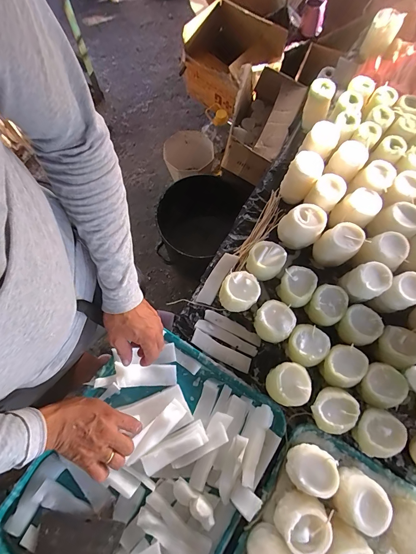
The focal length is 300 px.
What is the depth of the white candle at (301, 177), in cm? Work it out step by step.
Opposite edges: (317, 153), (283, 201)
True size ≈ 12.3 cm
Apparent size = √((317 - 283)² + (201 - 153)²) = 59 px
Distance = focal length × true size / apparent size = 300 × 12.3 / 59 = 62.5 cm
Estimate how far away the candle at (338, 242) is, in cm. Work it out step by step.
Opposite edges: (317, 264), (357, 225)
True size ≈ 11.4 cm
Apparent size = √((357 - 317)² + (264 - 225)²) = 56 px
Distance = focal length × true size / apparent size = 300 × 11.4 / 56 = 61.1 cm
